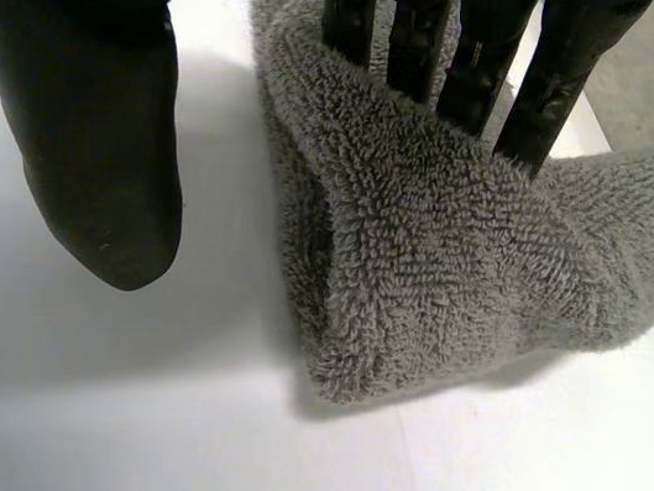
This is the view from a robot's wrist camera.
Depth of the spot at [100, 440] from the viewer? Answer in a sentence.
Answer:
The image puts the spot at [100, 440] at a depth of 0.201m.
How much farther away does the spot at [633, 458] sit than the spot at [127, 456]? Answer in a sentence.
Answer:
In this image, the spot at [633, 458] is behind the spot at [127, 456] by roughly 0.164m.
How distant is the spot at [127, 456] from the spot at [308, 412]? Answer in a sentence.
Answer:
distance from the spot at [308, 412] to the spot at [127, 456] is roughly 0.089m
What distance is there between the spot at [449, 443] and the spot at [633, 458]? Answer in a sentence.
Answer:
Between the spot at [449, 443] and the spot at [633, 458], the distance is 0.188m.
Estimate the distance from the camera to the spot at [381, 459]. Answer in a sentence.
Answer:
The depth at the spot at [381, 459] is 0.264m.
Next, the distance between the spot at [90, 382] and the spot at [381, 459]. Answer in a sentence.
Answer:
The spot at [90, 382] and the spot at [381, 459] sit about 0.154m from each other.
